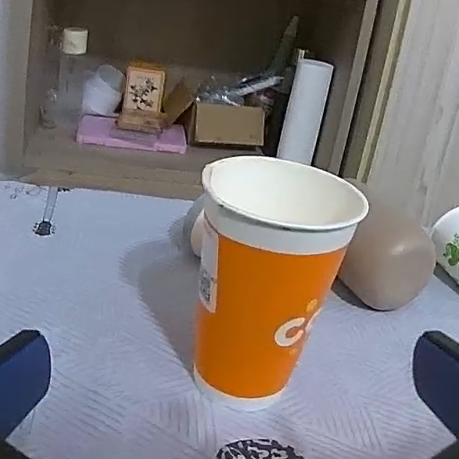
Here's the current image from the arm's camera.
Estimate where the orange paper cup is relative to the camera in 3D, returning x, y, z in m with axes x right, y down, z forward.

[0.021, 0.036, 0.292]

